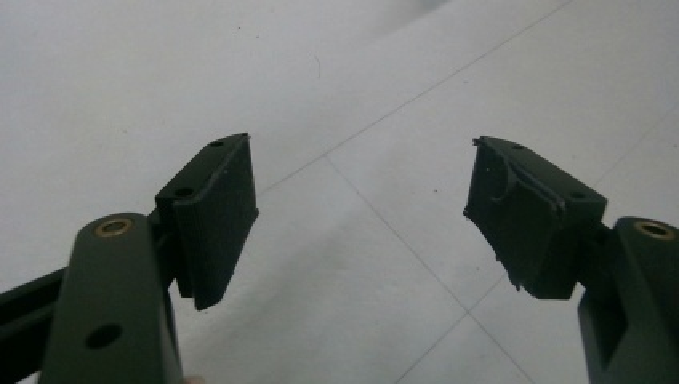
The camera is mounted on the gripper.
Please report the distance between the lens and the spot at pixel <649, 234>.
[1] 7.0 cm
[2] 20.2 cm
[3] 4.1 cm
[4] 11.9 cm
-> 1
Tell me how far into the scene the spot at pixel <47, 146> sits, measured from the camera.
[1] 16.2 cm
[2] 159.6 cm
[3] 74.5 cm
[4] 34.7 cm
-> 1
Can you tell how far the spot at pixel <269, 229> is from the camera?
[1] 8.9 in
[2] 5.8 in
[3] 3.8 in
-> 2
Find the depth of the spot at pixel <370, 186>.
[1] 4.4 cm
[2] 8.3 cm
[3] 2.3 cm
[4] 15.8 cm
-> 4
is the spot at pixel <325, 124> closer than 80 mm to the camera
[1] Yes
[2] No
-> 2
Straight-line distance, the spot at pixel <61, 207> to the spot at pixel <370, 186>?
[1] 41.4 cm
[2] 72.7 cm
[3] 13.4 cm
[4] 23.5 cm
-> 3
